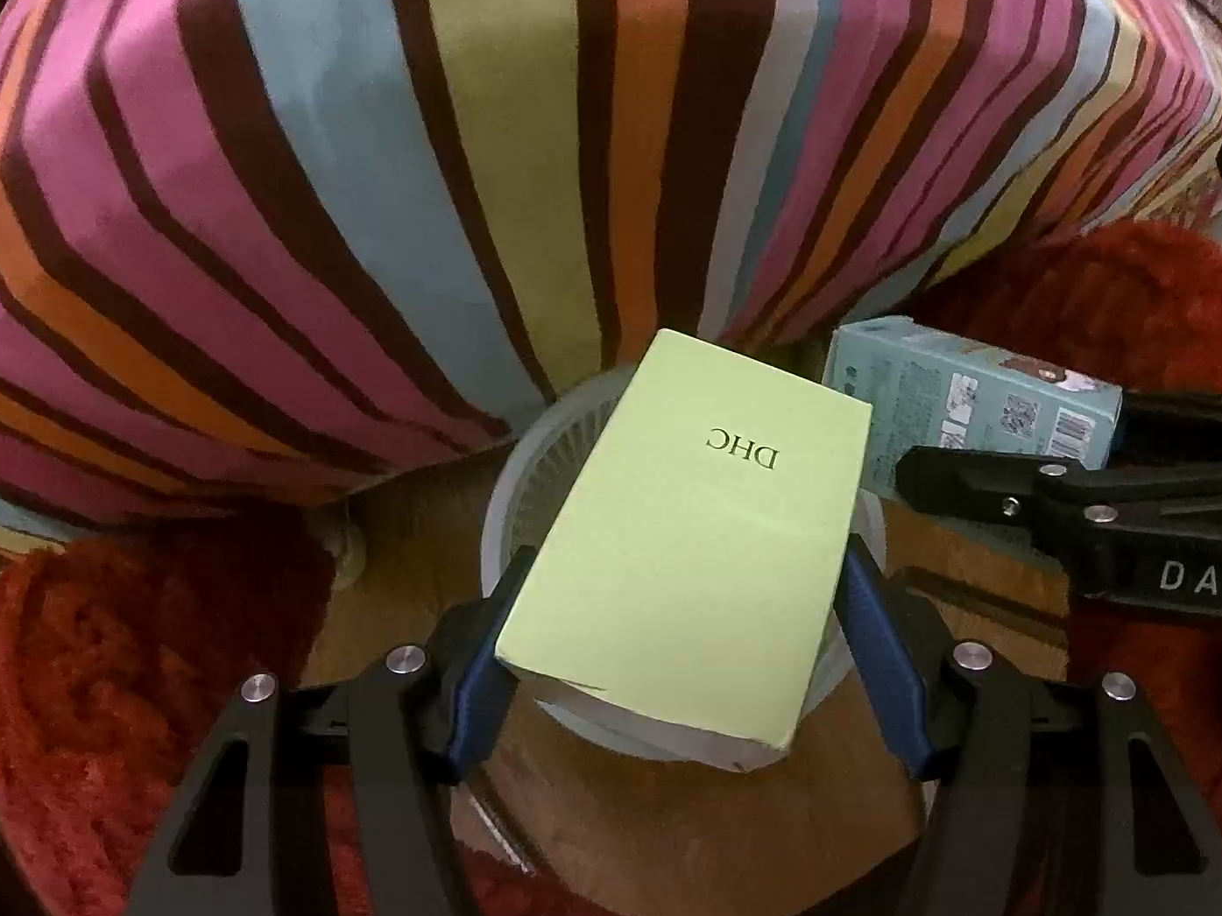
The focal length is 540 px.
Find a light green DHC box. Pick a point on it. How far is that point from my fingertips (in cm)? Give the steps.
Where the fingertips would meet: at (687, 567), depth ≈ 13.1 cm
Light green DHC box: at (698, 547), depth ≈ 9.8 cm
Ahead = object depth - fingertip depth = 9.8 - 13.1 = -3.3 cm
Right of the fingertips ≈ 0.2 cm
Down from the fingertips ≈ -1.3 cm
Total distance = sqrt(ahead^2 + right^2 + down^2) = sqrt((-3.3)^2 + 0.2^2 + (-1.3)^2) = 3.6 cm
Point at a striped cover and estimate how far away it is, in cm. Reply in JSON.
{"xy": [514, 118], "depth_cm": 10.8}
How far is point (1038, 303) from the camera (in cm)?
28.2
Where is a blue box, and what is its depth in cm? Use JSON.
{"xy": [970, 407], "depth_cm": 12.4}
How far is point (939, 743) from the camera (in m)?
0.061
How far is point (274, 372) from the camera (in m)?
0.142
